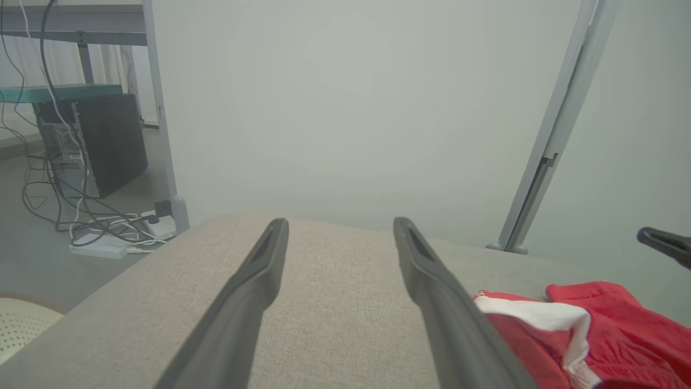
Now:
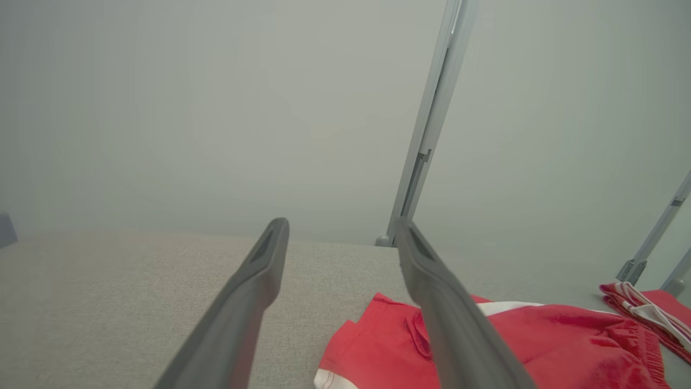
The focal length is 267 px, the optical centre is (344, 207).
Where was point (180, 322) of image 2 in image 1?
[345, 288]
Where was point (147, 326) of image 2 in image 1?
[323, 287]
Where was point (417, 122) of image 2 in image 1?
[543, 124]
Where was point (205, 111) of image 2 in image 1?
[337, 120]
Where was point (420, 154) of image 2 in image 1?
[544, 158]
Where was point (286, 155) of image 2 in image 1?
[403, 159]
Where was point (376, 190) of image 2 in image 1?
[490, 195]
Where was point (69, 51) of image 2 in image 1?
[240, 76]
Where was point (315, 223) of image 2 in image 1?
[424, 224]
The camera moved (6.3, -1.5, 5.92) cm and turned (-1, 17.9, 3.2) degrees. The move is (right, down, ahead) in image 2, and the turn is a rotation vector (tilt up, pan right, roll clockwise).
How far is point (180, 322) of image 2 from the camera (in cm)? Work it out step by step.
Match in image 1: (345, 288)
Lens distortion: small
With the camera's turn undone = (345, 288) rotated by (1, -17.9, -3.2) degrees = (264, 289)
Shift in x = 264 - 180 = 84 px
Pixels from centre = 264 - 344 = -80 px
Depth = (focal length × move right - pixels from centre × move ahead) / shift = (267 × 6.3 - (-80) × 5.92) / 84 = (1682.1 - (-473.6)) / 84 = 2155.7 / 84 = 25.7 cm
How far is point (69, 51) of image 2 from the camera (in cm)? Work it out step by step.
Match in image 1: (240, 76)
Lens distortion: too large to triangulate
Depth ≈ 47.8 cm
